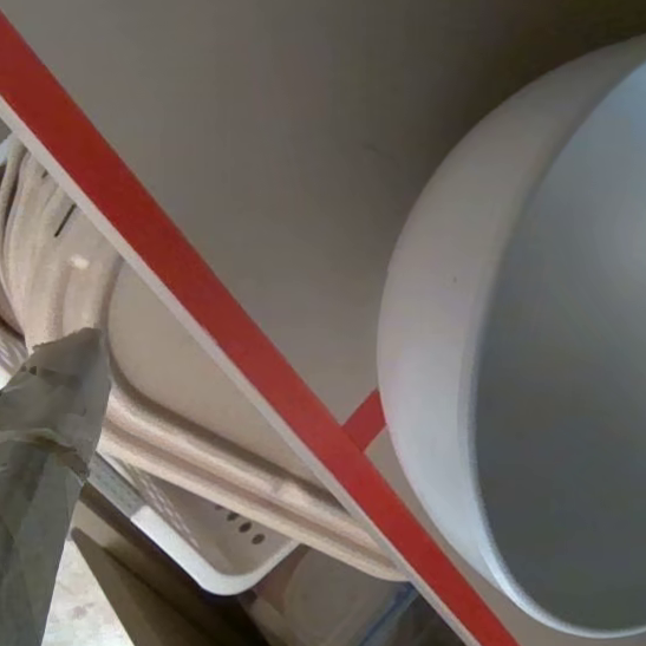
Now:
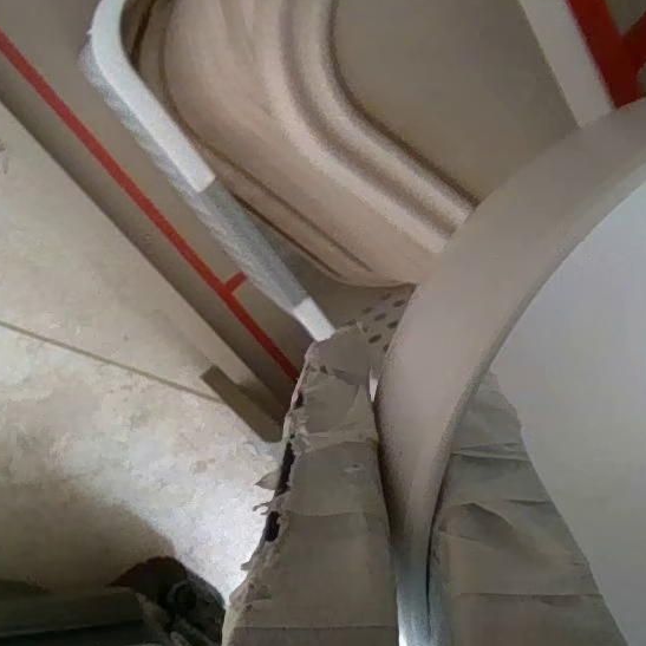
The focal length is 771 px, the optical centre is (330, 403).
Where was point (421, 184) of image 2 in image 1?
[212, 459]
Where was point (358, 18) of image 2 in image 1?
[131, 314]
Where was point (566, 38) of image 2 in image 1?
[282, 428]
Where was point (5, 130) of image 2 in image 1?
out of view
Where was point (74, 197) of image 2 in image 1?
out of view
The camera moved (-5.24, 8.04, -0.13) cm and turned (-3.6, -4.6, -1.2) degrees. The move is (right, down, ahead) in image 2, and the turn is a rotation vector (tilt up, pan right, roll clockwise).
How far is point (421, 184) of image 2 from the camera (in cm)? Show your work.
Same point in image 1: (212, 459)
Lens distortion: small
Without the rotation = (212, 459) rotated by (3.6, 4.6, 1.2) degrees = (274, 408)
Disparity in y = 408 - 184 = 224 px
Pixels from centre = 408 - 403 = 5 px
Depth = (focal length * move down - pixels from centre * move ahead) / disparity = (771 * 8.04 - 5 * (-0.13)) / 224 = (6198.84 - (-0.65)) / 224 = 6199.49 / 224 = 27.7 cm
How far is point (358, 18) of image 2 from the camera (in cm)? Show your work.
Same point in image 1: (131, 314)
Lens distortion: small
Without the rotation = (131, 314) rotated by (3.6, 4.6, 1.2) degrees = (197, 263)
Disparity in y = 263 - 18 = 245 px
Pixels from centre = 263 - 403 = -140 px
Depth = (focal length * move down - pixels from centre * move ahead) / disparity = (771 * 8.04 - (-140) * (-0.13)) / 245 = (6198.84 - 18.2) / 245 = 6180.64 / 245 = 25.2 cm
